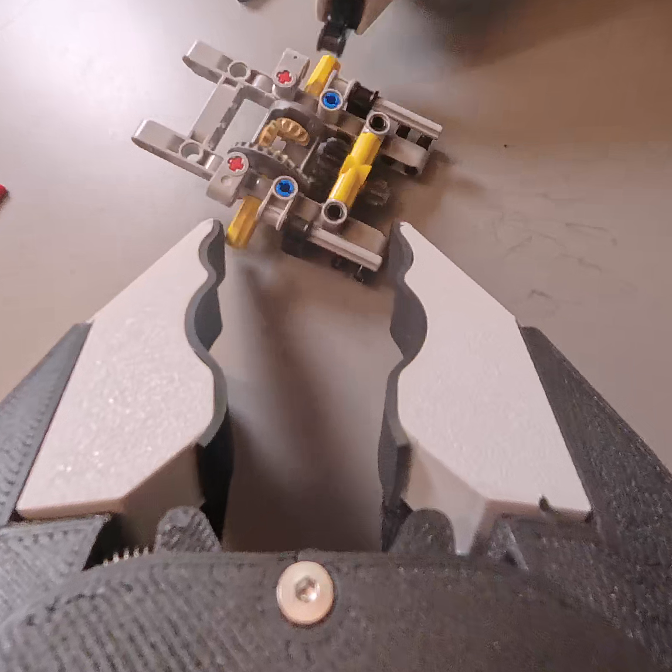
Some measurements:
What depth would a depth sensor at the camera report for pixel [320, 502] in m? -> 0.143m
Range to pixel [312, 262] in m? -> 0.155m
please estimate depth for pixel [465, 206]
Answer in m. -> 0.154m
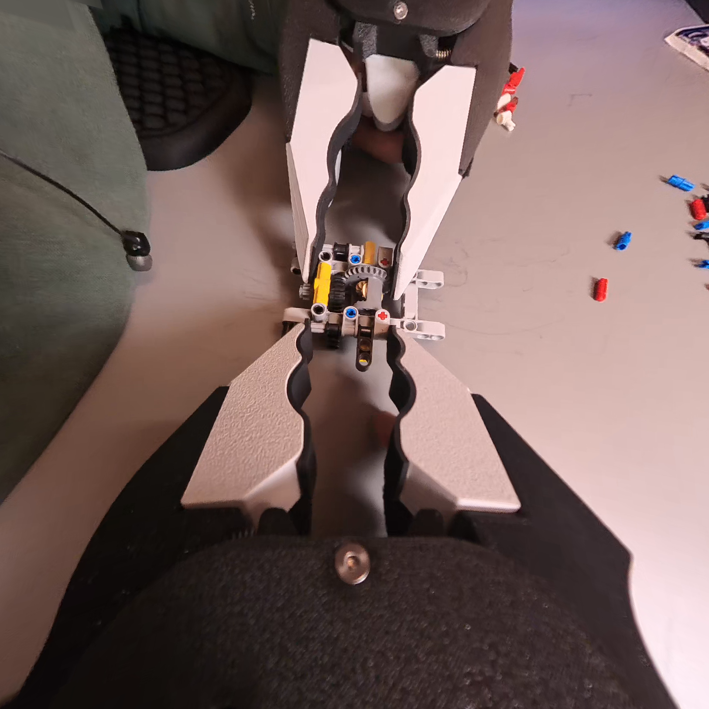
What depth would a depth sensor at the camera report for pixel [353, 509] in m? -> 0.140m
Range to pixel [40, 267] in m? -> 0.135m
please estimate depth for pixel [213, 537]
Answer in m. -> 0.056m
